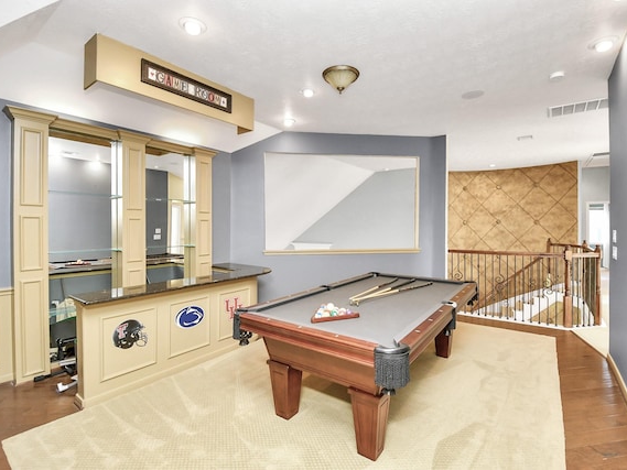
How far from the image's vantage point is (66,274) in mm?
3194

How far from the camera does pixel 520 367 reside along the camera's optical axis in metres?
3.00

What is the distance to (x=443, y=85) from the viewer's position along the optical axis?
3.03m

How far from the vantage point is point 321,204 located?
700 cm

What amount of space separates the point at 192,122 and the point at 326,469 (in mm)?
3340

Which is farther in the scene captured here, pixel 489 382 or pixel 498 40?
pixel 489 382

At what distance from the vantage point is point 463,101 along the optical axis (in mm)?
3420

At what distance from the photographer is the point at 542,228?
6.78 metres

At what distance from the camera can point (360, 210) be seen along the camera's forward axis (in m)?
7.57

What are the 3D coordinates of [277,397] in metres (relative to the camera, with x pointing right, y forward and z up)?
(-0.25, 2.26, -1.13)

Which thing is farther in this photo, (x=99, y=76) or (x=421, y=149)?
(x=421, y=149)

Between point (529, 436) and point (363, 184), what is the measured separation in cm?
594

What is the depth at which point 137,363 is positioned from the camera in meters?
2.75

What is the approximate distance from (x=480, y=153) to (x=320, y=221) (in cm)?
354

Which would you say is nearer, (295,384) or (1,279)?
(295,384)

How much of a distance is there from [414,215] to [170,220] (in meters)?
3.37

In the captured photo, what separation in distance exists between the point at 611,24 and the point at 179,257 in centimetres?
445

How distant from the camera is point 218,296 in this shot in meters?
3.43

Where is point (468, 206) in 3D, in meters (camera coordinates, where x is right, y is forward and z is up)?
(3.68, 7.61, 0.68)

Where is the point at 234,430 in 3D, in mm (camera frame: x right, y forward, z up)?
(-508, 2118, -1267)

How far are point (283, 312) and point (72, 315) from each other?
7.65 ft

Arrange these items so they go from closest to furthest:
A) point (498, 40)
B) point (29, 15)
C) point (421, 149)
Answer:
1. point (29, 15)
2. point (498, 40)
3. point (421, 149)

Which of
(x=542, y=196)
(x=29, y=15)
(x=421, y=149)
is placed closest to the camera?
(x=29, y=15)
